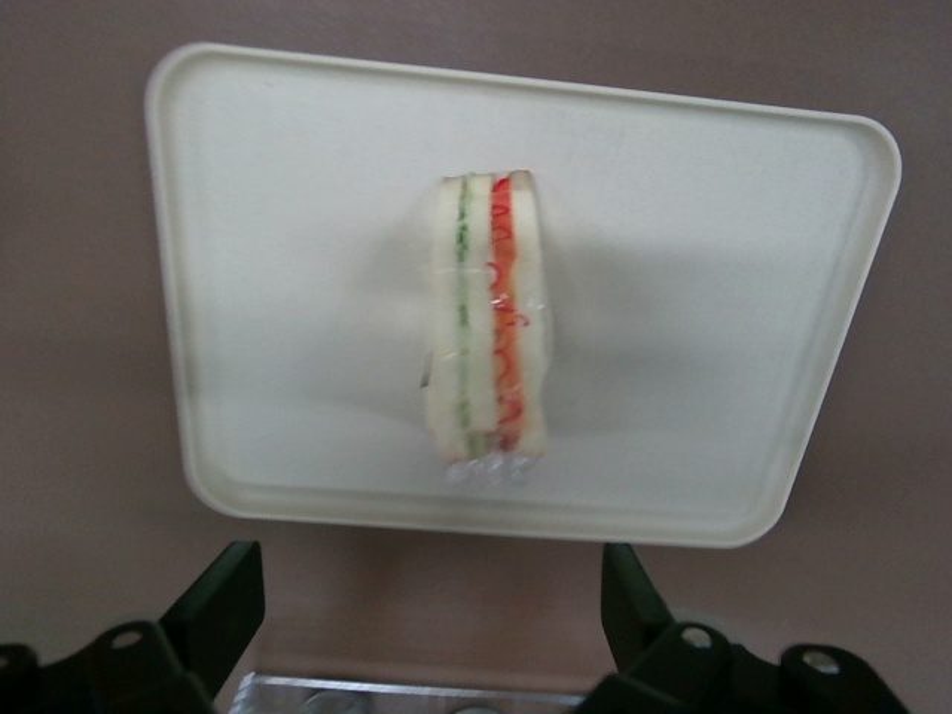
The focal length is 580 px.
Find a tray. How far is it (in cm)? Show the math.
Location: (283, 223)
Opposite edges: (162, 273), (841, 348)
Size in the image = sqrt((841 - 162)^2 + (348 - 273)^2) = 683 px
True size ≈ 38.9 cm
Distance from the camera = focal length * true size / size in the image = 580 * 38.9 / 683 = 33.0 cm
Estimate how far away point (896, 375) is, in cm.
34.6
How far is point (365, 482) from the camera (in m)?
0.369
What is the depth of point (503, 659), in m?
0.432
